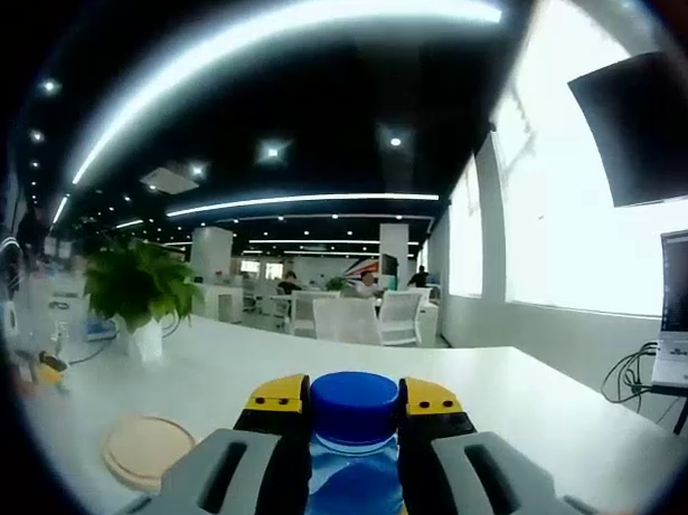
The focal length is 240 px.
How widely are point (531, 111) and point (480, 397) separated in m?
1.919

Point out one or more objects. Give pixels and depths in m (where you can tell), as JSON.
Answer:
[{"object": "laptop", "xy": [681, 313]}, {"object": "potted plant", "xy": [139, 288]}, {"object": "long white table", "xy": [528, 408], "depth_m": 0.292}, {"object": "dark screen", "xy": [646, 123]}]

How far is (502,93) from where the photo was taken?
147.4 centimetres

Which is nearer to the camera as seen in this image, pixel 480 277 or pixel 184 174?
pixel 480 277

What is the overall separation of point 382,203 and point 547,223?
3.627 m

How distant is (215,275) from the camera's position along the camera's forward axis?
504.0 cm

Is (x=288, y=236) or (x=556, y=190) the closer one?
(x=556, y=190)

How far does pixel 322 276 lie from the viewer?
16.884 ft

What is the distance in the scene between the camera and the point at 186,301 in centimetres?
49.5

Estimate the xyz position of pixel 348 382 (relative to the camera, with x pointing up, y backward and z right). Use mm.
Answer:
(-54, -93, 1)

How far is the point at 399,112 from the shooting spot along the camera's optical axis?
88.30 inches

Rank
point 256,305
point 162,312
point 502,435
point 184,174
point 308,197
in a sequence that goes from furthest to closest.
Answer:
point 256,305, point 308,197, point 184,174, point 162,312, point 502,435

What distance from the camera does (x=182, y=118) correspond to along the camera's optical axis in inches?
81.06

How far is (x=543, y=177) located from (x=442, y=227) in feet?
11.063

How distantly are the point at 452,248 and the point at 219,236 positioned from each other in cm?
516.3

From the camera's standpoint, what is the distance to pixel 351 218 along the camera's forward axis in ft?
16.943

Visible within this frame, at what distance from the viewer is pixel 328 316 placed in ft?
4.394

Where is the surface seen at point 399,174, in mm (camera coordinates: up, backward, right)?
(1294, -3474, 855)
